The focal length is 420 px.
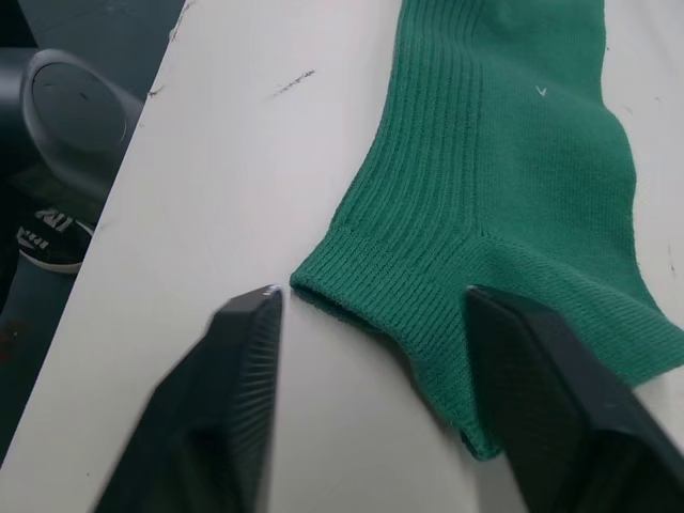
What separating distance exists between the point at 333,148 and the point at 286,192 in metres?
0.021

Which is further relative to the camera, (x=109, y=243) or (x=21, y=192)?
(x=21, y=192)

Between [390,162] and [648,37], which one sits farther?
[648,37]

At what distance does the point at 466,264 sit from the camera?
10.2 centimetres

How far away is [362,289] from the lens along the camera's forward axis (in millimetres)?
94

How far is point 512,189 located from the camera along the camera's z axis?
0.117 metres

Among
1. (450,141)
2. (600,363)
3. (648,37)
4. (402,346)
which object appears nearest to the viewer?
(600,363)

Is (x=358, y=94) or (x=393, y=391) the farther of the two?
(x=358, y=94)

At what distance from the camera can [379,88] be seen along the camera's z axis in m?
0.134

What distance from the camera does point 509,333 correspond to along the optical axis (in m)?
0.074

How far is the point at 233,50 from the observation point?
13.0 cm

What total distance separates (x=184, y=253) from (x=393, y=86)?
0.253 feet

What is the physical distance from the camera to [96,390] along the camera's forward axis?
0.281ft

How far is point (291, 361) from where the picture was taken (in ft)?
0.307

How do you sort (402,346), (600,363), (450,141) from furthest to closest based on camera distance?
(450,141), (402,346), (600,363)

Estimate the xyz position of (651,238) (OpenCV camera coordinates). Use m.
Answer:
(0.102, -0.006, 0.135)

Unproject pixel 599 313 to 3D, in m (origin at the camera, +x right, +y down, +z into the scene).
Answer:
(0.062, 0.014, 0.098)

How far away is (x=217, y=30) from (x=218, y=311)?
3.94 inches

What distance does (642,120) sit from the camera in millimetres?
160

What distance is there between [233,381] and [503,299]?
2.12 inches

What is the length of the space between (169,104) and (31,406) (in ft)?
0.269

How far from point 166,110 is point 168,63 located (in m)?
0.018

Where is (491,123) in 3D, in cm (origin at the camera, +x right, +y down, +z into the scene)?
(4.4, -3.9, 12.2)
